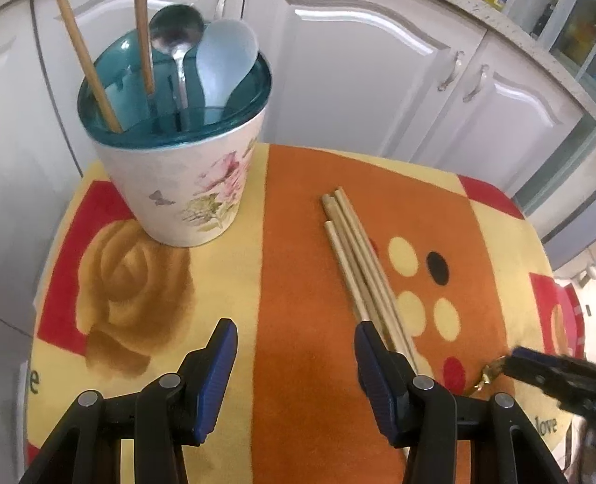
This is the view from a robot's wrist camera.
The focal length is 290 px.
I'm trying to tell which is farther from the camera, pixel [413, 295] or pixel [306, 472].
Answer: pixel [413, 295]
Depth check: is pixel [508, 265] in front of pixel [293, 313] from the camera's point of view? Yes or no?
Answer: no
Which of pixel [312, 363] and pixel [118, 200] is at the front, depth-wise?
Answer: pixel [312, 363]
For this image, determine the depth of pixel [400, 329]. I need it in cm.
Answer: 21.4 centimetres
